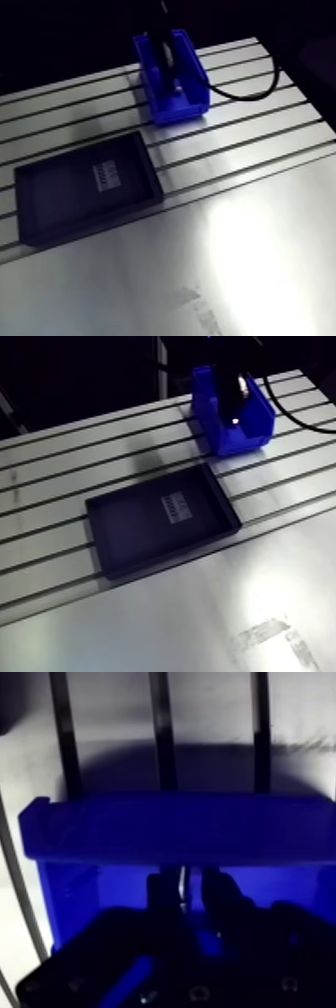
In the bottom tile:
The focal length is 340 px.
[request] Depth to the blue bin at (197, 829), please. In centimetres, please.
[reply] Looking through the camera, the blue bin at (197, 829) is about 13.3cm away.
[request] How much distance separates the camera from the spot at pixel (80, 688) (centimetres)?
[reply] The spot at pixel (80, 688) sits 15.5cm from the camera.
[request] Compute the norm of the vector from the blue bin at (197, 829) to the spot at pixel (9, 876). In centimetres, please.
[reply] The spot at pixel (9, 876) lies at a distance from the blue bin at (197, 829) of about 13.6cm.
[request] Work out how far the spot at pixel (9, 876) is from the camera's viewpoint. In centimetres, please.
[reply] The distance between the lens and the spot at pixel (9, 876) is 20.3cm.
[request] What is the distance between the camera and the spot at pixel (115, 752) (centimetres)?
[reply] Seen from the camera, the spot at pixel (115, 752) lies at a depth of 17.0cm.
[request] What distance is the spot at pixel (326, 766) from the camera at (centimetres)?
[reply] The estimated depth of the spot at pixel (326, 766) from the camera is 17.2cm.
